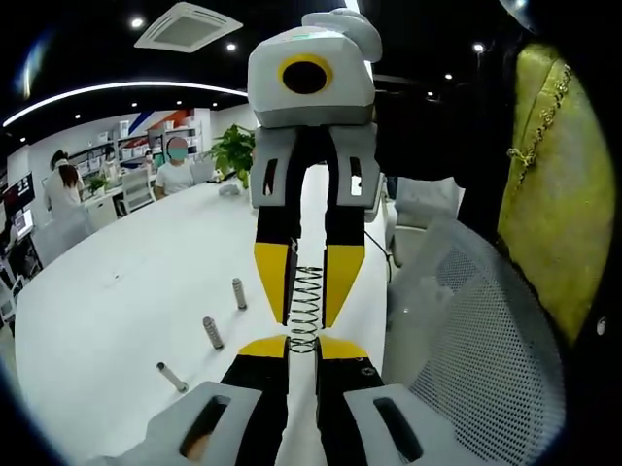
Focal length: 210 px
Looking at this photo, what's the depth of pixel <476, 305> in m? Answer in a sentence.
Its depth is about 0.165 m.

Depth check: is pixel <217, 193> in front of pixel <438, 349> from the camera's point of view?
No.

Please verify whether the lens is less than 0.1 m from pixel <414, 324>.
No.

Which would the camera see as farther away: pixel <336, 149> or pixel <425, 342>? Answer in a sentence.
Pixel <425, 342> is more distant.

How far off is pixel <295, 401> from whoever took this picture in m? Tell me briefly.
0.180 m.

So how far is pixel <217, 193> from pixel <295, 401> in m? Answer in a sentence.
It's about 1.050 m.

